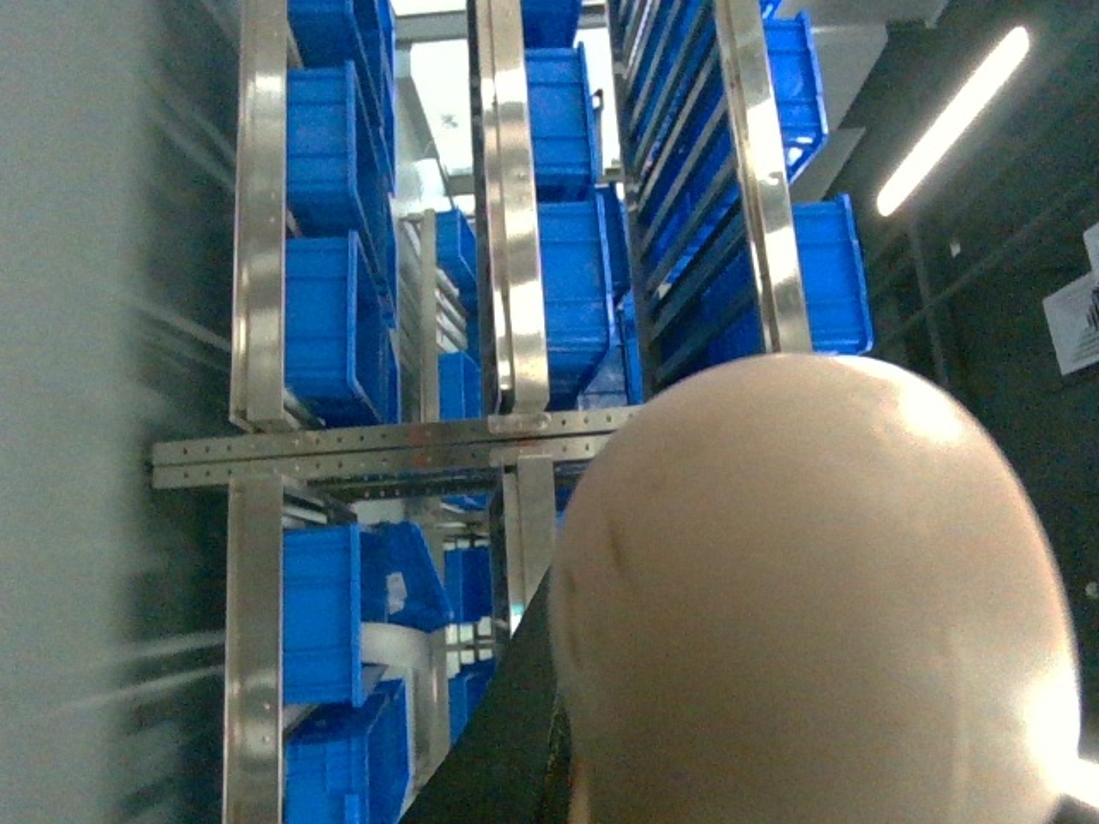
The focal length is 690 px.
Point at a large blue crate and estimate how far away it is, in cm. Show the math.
Position in the image: (562, 115)
Edges: (557, 49), (570, 199)
Size in the image = √((570 - 557)² + (199 - 49)²) = 151 px
Physical size ≈ 35.6 cm
Distance = focal length · physical size / size in the image = 690 · 35.6 / 151 = 162.7 cm
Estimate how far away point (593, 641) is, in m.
0.07
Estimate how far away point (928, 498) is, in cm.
6.3
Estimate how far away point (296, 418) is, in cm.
151.7
